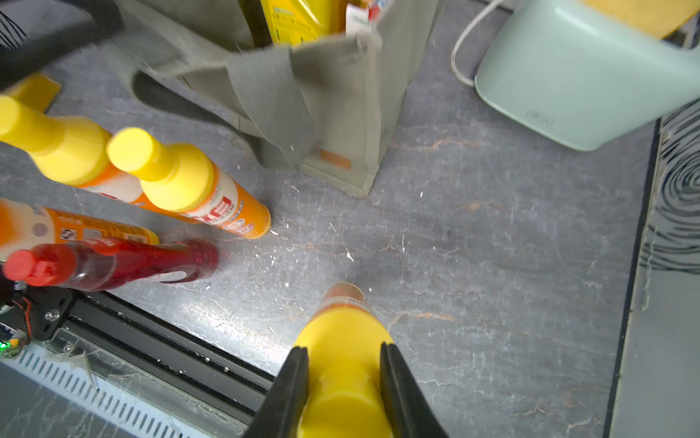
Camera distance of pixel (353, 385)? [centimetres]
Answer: Pixel (353, 385) sits about 7.9 cm away.
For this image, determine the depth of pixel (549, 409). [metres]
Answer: Pixel (549, 409) sits about 0.344 m away.
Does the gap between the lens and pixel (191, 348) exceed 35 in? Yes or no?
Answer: no
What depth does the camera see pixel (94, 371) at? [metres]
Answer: Somewhere near 0.344 m.
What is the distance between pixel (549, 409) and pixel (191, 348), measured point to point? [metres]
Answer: Somewhere around 0.517 m.
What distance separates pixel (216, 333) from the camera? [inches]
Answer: 14.1 in or so.
